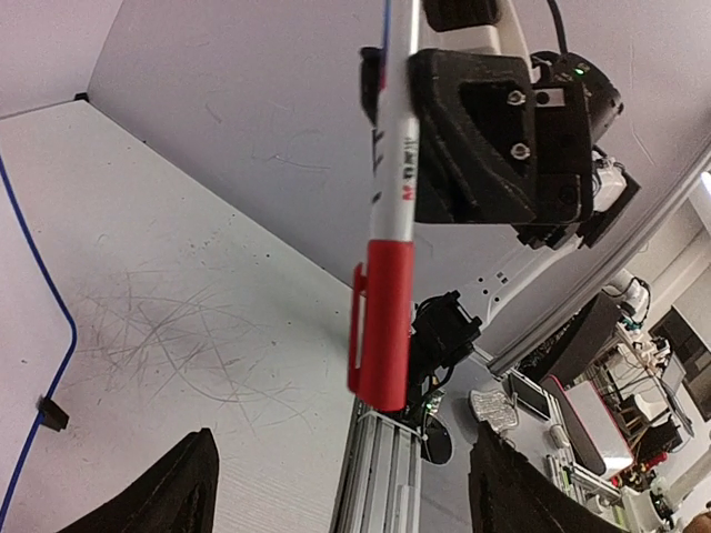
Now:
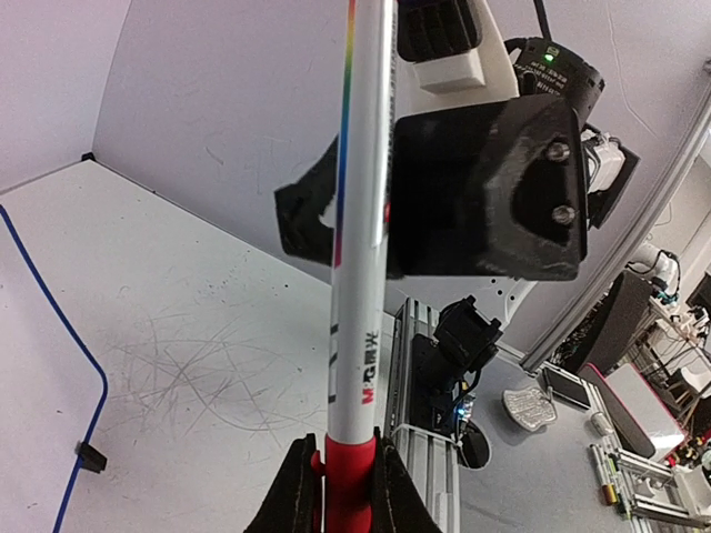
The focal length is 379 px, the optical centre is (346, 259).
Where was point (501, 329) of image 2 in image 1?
[481, 328]
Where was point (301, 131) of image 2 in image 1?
[306, 101]
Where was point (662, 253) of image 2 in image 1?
[635, 280]
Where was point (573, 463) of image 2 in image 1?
hidden
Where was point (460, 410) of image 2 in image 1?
[428, 404]
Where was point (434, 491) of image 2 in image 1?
[397, 482]
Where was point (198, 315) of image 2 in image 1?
[176, 274]
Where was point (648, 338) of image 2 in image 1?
[607, 360]
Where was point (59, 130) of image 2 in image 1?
[57, 64]
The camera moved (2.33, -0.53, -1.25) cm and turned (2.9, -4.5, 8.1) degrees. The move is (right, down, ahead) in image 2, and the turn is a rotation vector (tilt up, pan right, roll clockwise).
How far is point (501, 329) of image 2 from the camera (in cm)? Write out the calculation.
In image 1: (481, 328)
Lens distortion: too large to triangulate
Depth by eye: about 48.6 cm
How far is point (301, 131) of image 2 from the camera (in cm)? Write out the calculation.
In image 1: (306, 101)
Lens distortion: too large to triangulate
Depth by eye: about 61.1 cm
